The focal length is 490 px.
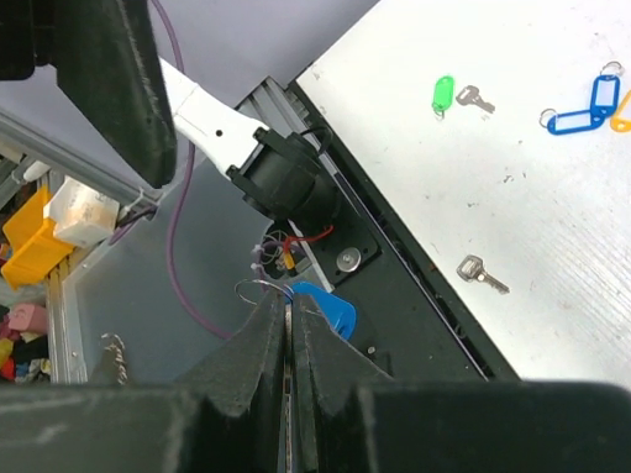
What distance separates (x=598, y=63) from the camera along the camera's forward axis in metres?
0.486

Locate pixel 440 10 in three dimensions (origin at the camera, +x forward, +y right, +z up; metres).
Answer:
(0.632, 0.160, 0.291)

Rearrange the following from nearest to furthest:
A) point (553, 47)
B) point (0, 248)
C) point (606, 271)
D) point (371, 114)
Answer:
point (606, 271), point (553, 47), point (371, 114), point (0, 248)

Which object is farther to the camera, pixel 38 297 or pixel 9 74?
pixel 38 297

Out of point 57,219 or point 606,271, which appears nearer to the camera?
point 606,271

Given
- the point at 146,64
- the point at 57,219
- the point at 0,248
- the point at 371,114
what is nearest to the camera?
the point at 146,64

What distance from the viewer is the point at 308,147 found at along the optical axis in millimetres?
497

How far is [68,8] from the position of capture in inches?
5.20

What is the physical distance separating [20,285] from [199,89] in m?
0.689

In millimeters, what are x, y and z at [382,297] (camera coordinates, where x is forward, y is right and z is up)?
(515, 70, -64)

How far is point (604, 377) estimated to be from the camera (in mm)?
382

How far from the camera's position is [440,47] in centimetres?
60.7

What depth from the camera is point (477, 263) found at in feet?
1.554

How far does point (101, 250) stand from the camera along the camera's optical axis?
0.853m

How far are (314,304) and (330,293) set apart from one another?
424 millimetres

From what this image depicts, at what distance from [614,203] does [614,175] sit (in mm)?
27

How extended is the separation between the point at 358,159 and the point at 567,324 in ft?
0.997

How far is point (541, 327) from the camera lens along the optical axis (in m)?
0.420

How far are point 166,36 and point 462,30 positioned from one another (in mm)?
396

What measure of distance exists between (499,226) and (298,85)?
0.393 meters

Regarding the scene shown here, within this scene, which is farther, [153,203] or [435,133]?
[153,203]

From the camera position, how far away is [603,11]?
50.6 centimetres

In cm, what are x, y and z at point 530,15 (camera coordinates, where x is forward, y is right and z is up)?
(55.4, 24.1, 24.9)
